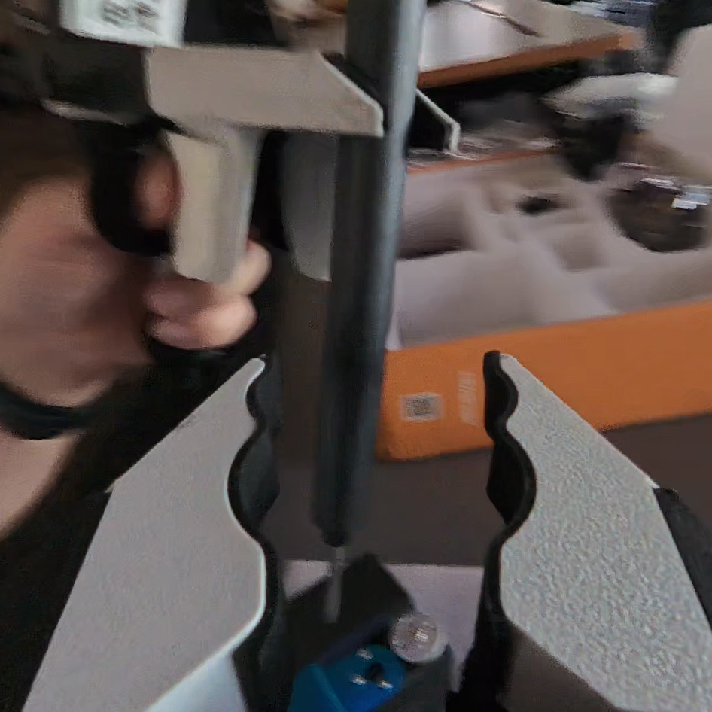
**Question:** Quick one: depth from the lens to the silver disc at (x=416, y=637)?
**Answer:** Looks like 0.223 m.

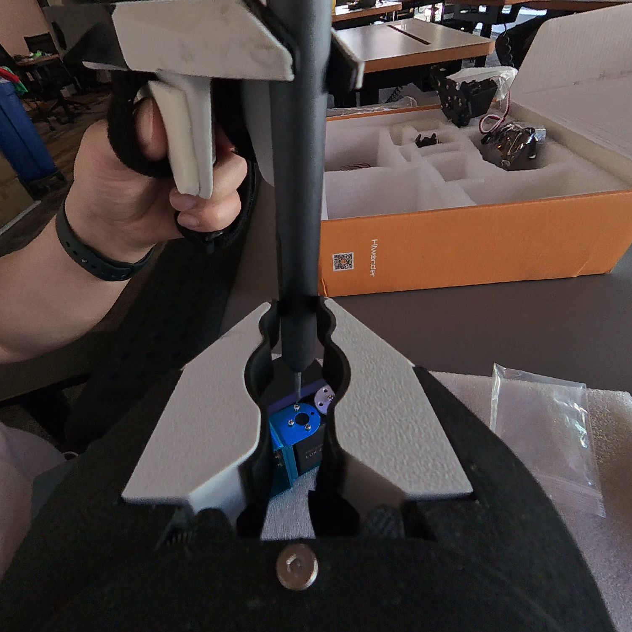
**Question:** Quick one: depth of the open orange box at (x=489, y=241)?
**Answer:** Looks like 0.310 m.

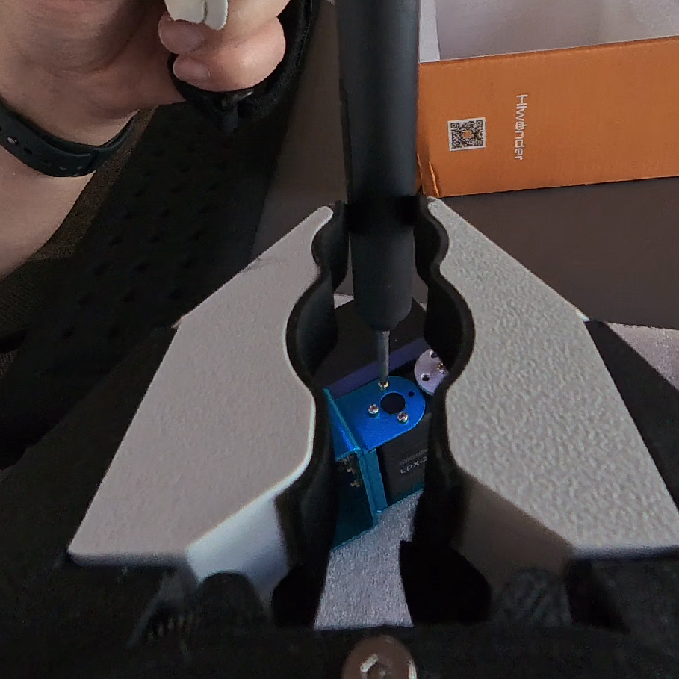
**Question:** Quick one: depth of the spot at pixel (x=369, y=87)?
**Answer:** Looks like 0.112 m.

